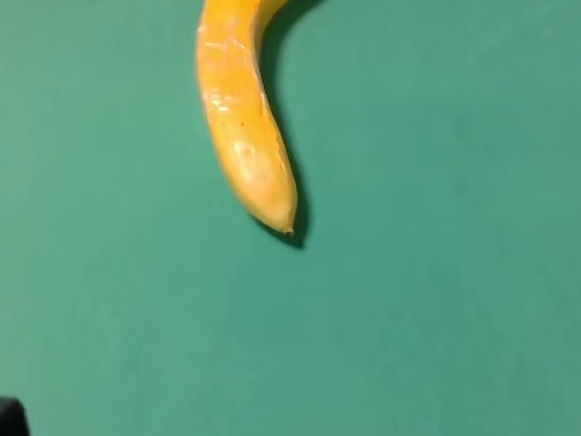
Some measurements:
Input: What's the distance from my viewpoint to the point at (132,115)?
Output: 46.3cm
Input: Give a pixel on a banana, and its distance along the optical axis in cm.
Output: (241,81), 41.3cm
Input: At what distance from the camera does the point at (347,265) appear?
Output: 39.8cm
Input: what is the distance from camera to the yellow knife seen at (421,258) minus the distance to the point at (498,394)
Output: Not found
